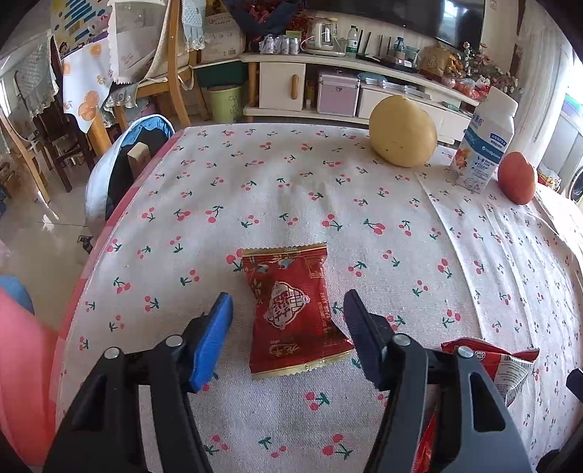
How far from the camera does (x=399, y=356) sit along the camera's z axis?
0.07 metres

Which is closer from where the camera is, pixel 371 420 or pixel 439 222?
pixel 371 420

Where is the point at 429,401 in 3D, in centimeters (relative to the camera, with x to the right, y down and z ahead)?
(8.3, 9.8, 9.0)

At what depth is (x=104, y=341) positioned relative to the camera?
10.2 centimetres

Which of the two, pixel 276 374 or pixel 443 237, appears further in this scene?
pixel 443 237

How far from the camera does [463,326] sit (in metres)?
0.12

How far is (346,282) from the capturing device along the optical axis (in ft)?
0.47

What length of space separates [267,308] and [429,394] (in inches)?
4.50

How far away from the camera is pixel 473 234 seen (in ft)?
0.57

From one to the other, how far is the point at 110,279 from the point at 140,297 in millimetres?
37

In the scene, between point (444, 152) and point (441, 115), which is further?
point (441, 115)

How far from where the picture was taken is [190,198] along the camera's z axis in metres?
0.19

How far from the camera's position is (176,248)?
0.15 meters

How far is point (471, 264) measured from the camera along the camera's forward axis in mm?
151

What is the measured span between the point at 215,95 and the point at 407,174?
130.9 centimetres

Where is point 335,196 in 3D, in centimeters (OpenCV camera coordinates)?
(3.8, -3.5, 19.3)

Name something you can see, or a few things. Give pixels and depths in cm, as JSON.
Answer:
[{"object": "cherry-print tablecloth", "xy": [366, 225], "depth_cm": 17.3}, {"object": "small red foil snack packet", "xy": [293, 311], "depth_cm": 10.5}]

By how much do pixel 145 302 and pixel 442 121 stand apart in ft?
5.19
